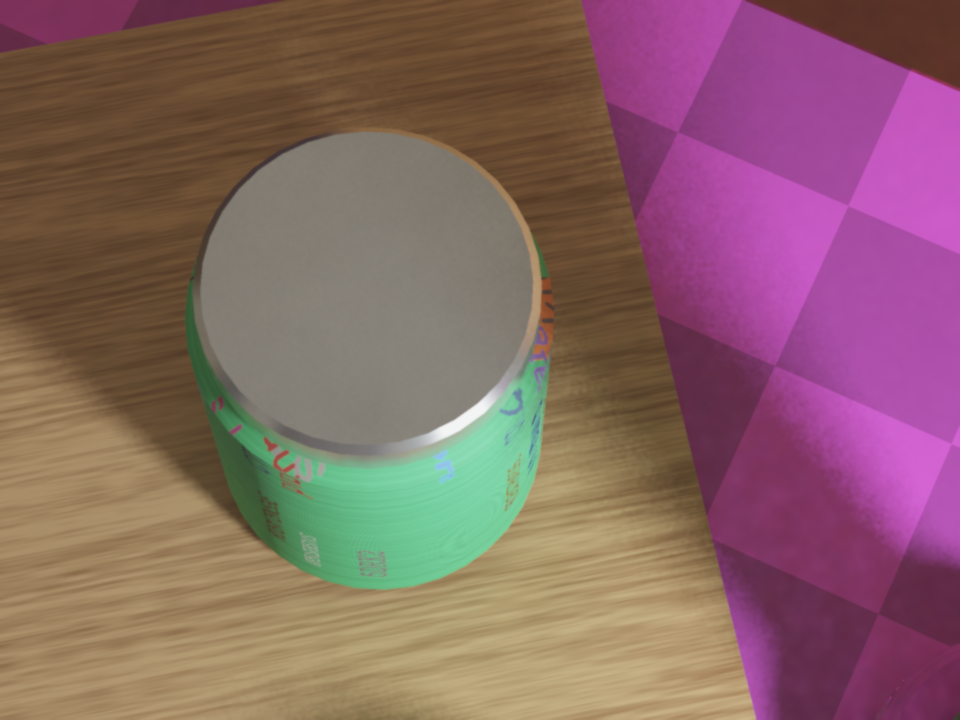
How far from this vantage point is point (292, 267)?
613mm

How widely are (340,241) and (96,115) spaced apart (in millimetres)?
171

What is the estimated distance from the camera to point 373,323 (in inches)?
23.98

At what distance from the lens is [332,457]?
1.986ft

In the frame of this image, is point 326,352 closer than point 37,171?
Yes

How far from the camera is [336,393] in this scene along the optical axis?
1.981ft

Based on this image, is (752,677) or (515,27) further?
(515,27)

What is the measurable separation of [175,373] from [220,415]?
118 mm

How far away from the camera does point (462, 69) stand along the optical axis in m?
0.767

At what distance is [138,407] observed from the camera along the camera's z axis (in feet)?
2.408

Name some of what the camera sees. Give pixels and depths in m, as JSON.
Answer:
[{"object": "jar", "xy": [373, 355], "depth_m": 0.607}]

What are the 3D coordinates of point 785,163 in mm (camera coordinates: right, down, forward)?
(88, -57, 760)

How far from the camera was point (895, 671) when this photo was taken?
2.340ft

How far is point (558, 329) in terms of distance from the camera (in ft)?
2.435

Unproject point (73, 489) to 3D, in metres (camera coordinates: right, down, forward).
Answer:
(-0.112, 0.036, 0.726)

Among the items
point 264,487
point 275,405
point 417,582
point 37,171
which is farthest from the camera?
point 37,171

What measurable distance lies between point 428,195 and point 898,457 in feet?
0.602

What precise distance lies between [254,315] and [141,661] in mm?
143
